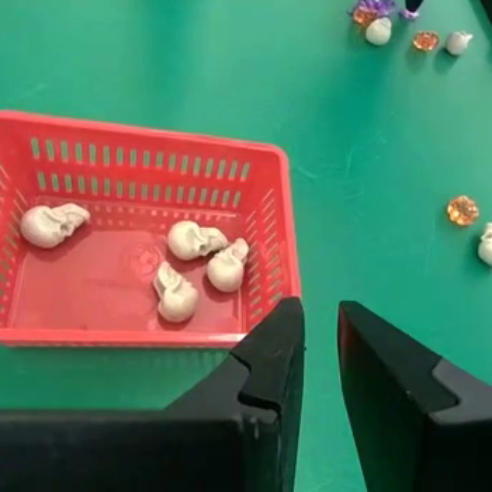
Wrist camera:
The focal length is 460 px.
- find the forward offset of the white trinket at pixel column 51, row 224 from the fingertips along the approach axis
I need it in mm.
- 132 mm.
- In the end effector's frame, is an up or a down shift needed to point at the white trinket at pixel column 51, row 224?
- Down.
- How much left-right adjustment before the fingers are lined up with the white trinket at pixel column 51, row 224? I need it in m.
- Left 0.132 m.
